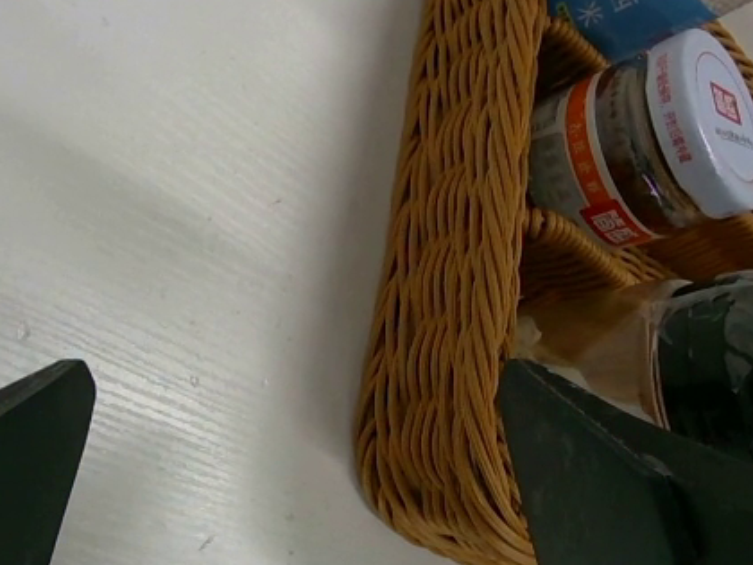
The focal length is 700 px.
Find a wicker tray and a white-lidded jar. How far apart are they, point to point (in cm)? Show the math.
Wicker tray: at (474, 248), depth ~ 21.1 cm
White-lidded jar: at (648, 149), depth ~ 21.4 cm
Offset in the image plane ~ 6.3 cm
Depth offset = 21.4 - 21.1 = 0.3 cm
Total distance = sqrt(offset in the image plane**2 + depth offset**2) = sqrt(6.3**2 + 0.3**2) = 6.3 cm
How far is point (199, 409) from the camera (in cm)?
20.2
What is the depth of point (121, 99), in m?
0.208
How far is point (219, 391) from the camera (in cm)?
20.7
